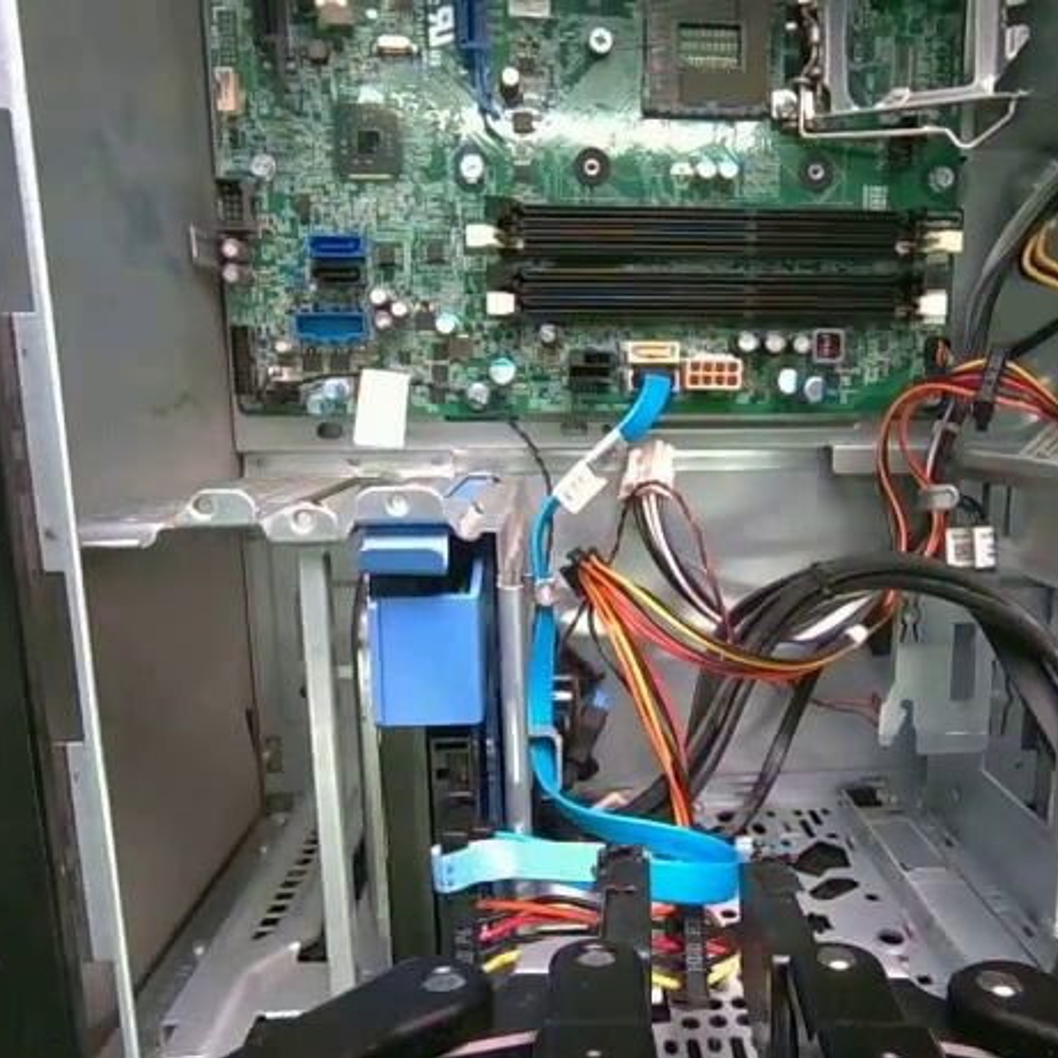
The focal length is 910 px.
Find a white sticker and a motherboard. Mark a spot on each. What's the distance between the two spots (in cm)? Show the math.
White sticker: at (382, 414), depth ≈ 25.7 cm
Motherboard: at (524, 205), depth ≈ 29.5 cm
Gap across the image ≈ 8.3 cm
Depth gap = 29.5 - 25.7 = 3.8 cm
Total distance = sqrt(gap across the image^2 + depth gap^2) = sqrt(8.3^2 + 3.8^2) = 9.1 cm
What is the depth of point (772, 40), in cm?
29.9
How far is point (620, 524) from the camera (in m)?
0.327
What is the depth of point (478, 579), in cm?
18.4
